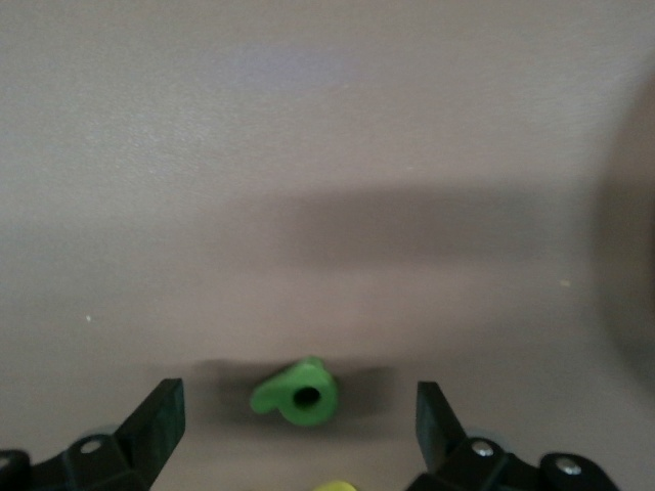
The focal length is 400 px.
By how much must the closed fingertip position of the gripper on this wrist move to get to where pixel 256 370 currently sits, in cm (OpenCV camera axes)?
(-2.0, -0.8, 0.1)

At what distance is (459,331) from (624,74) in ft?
0.367

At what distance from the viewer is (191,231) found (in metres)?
0.155

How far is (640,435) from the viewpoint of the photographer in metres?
0.165

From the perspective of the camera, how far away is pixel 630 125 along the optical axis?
5.66 inches

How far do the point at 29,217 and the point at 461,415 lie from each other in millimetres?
194

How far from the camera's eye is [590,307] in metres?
0.156

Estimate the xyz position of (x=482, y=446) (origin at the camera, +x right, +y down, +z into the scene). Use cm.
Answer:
(4.0, 5.3, 10.4)

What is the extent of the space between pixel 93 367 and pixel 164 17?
142 mm

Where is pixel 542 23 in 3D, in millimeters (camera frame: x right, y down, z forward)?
(75, -79, 139)

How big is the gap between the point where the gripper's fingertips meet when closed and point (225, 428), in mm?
39

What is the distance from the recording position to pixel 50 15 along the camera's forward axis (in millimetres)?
143

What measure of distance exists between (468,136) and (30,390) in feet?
0.686

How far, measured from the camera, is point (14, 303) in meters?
0.163

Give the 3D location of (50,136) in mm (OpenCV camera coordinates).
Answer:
(-107, -42, 150)

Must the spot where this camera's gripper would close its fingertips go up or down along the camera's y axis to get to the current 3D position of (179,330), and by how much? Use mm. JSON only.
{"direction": "up", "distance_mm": 25}

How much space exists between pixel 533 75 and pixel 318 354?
0.134 m

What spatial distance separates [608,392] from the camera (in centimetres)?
16.2

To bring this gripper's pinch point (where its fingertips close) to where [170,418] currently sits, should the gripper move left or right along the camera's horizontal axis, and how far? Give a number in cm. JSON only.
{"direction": "left", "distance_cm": 4.5}

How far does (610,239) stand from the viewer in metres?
0.151

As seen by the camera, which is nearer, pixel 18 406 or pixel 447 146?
pixel 447 146

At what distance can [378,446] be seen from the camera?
0.170 meters

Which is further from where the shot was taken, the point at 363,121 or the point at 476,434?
the point at 476,434

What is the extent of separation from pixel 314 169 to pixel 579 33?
106 millimetres

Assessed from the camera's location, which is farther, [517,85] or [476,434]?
[476,434]
